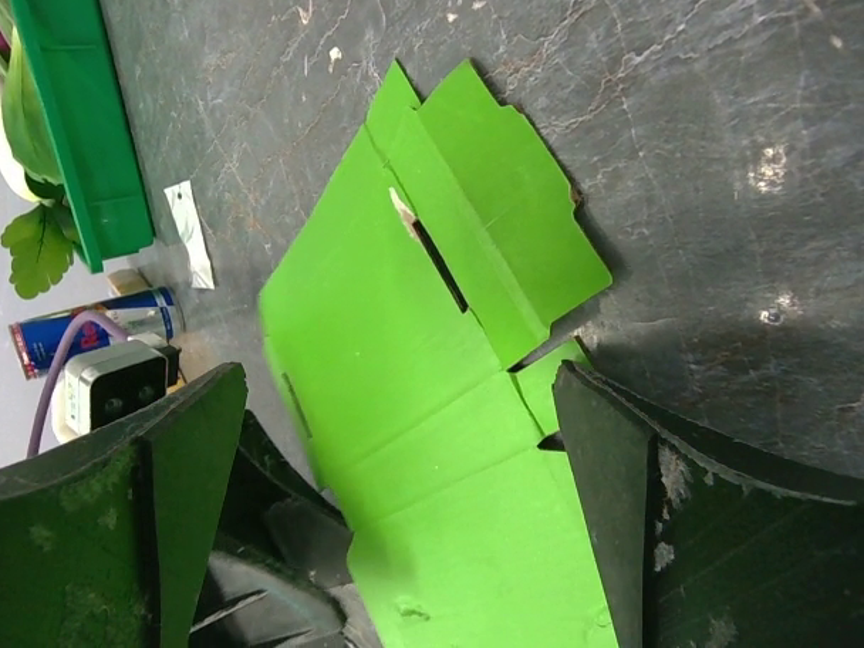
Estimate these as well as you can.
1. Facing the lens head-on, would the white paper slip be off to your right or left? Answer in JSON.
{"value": "right"}
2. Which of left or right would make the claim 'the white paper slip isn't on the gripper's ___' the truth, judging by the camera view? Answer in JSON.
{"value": "right"}
